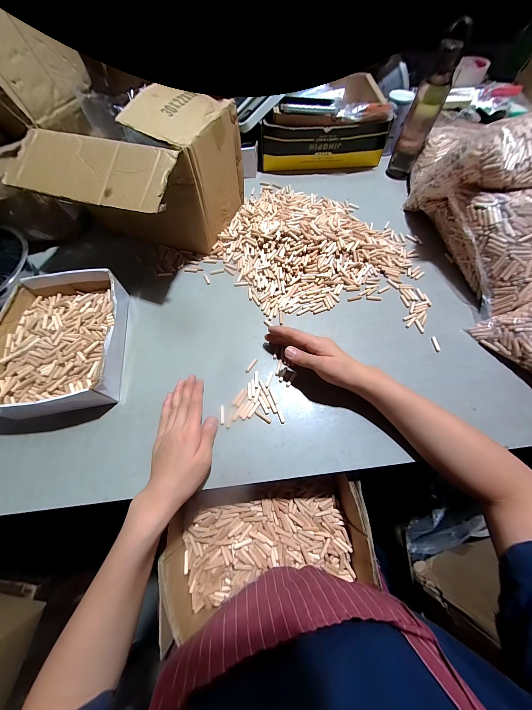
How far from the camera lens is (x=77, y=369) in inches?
14.54

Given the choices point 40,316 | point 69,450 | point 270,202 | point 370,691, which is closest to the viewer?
point 370,691

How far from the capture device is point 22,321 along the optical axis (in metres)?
0.400

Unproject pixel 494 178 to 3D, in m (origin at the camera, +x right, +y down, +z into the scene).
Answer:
(0.380, -0.292, 0.382)

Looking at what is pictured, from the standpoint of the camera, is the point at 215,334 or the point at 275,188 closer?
the point at 215,334

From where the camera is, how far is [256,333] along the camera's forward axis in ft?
1.415

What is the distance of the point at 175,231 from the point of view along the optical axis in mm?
499

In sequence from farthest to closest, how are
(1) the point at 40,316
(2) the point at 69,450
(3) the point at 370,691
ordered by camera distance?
(1) the point at 40,316, (2) the point at 69,450, (3) the point at 370,691

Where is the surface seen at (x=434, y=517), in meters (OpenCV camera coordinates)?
(0.420, 0.407, 0.575)

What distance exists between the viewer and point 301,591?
0.239 m

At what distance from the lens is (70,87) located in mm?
416

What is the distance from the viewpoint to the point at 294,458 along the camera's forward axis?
0.338m

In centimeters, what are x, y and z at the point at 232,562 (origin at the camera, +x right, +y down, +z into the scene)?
(-5.1, 31.6, 35.0)

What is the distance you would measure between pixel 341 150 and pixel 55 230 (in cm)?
73.1

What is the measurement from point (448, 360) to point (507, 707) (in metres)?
0.372

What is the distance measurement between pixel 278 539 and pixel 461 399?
14.75 inches

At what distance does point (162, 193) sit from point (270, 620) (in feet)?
1.709

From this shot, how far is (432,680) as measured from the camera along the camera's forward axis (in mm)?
168

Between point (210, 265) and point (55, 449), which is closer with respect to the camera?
point (55, 449)

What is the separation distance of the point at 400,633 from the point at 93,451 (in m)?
0.409

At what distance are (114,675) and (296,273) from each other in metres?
0.594

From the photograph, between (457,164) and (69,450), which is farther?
(457,164)

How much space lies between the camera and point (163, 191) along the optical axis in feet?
1.118
